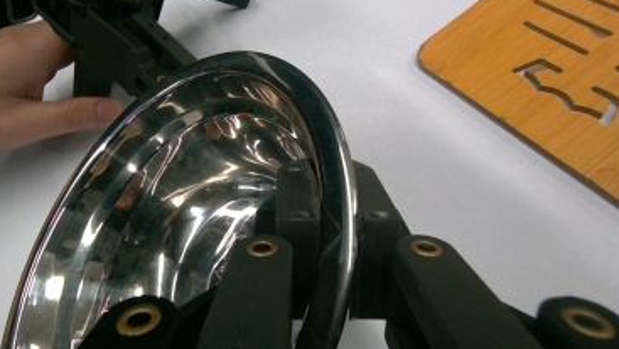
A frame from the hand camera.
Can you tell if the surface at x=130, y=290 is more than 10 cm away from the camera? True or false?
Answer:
true
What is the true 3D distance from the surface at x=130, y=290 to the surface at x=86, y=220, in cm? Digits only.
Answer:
3.9
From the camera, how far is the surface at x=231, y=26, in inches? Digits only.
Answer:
10.6
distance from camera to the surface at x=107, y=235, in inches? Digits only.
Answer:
6.7
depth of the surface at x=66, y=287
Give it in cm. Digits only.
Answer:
15.9
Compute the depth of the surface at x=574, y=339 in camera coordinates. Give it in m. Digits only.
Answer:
0.053
